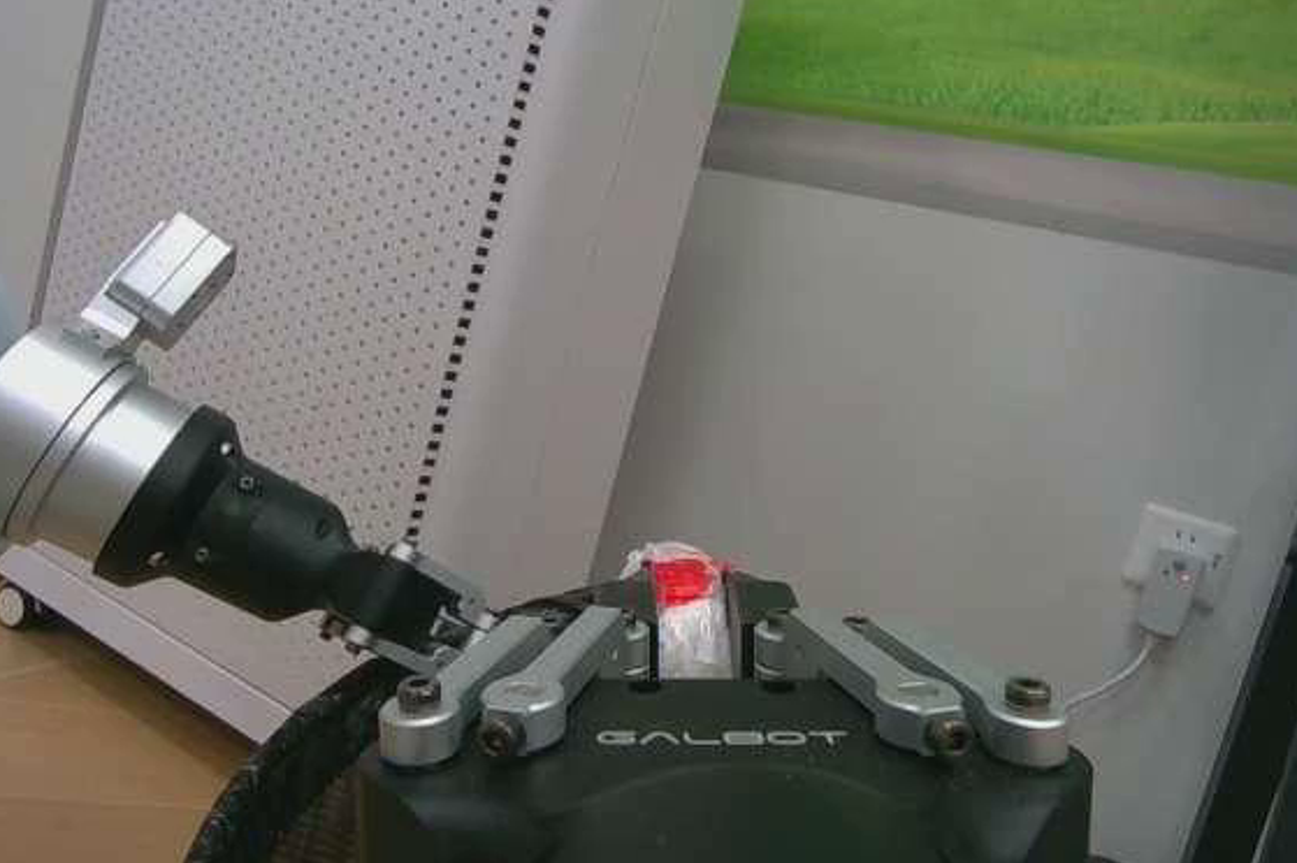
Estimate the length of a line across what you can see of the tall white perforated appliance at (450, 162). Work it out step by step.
Real size ≈ 59.7 cm
Endpoints: (89, 65), (678, 224)
Apparent size = √((678 − 89)² + (224 − 65)²) = 610 px
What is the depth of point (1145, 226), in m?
0.944
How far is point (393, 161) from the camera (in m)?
0.712
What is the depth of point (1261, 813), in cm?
76.7
